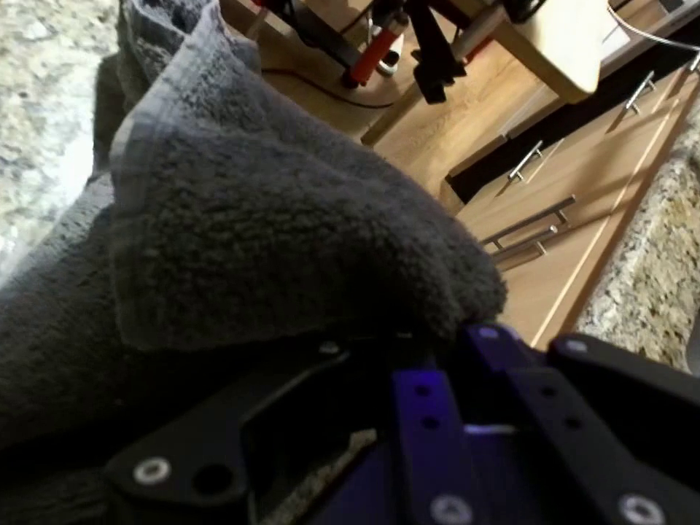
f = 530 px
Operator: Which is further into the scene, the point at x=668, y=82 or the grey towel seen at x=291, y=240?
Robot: Looks like the point at x=668, y=82.
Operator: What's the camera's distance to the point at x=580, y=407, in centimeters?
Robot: It's 9.6 cm away.
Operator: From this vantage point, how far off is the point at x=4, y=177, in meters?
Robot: 0.257 m, roughly.
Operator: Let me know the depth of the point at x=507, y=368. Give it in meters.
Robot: The camera is 0.111 m from the point at x=507, y=368.
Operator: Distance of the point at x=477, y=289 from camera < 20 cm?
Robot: Yes.
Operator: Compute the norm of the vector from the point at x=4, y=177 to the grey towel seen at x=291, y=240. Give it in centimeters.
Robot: approx 21.6 cm
